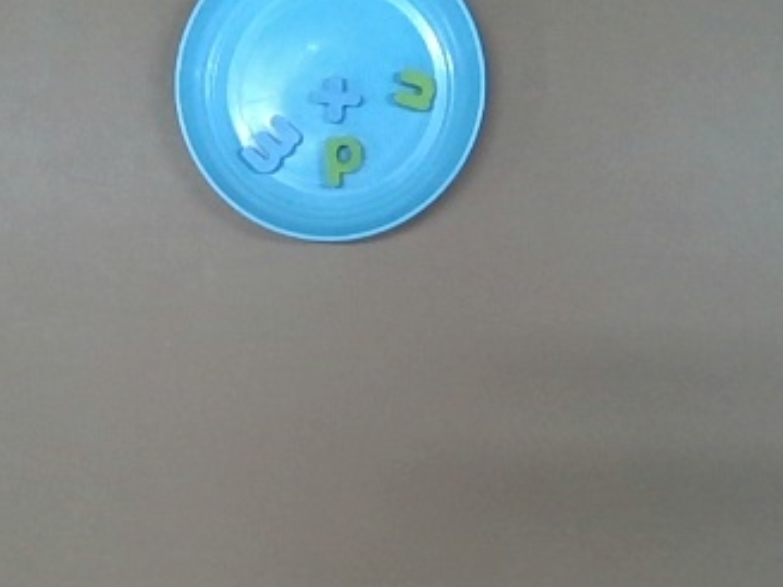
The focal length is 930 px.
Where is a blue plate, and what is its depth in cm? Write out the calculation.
Pixel: (333, 51)
Edges: (175, 83), (483, 83)
Size in pixels = 483 - 175 = 308 px
True size ~ 19.8 cm
Depth = focal length * true size / size in pixels = 930 * 19.8 / 308 = 59.8 cm
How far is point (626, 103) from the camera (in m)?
0.612
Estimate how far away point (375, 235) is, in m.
0.625
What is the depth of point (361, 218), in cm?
60.8
